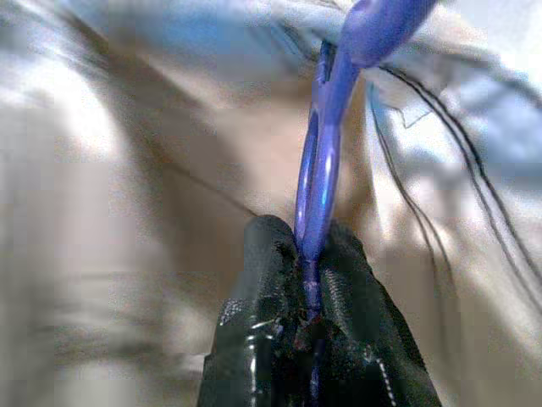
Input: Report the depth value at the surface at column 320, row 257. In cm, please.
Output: 7.7 cm
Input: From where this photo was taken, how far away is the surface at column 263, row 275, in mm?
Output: 68 mm
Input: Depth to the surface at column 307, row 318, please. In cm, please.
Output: 6.6 cm
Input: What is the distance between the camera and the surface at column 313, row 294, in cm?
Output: 7.1 cm
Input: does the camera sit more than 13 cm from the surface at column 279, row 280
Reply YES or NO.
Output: NO
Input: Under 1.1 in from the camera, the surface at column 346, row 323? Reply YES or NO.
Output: NO
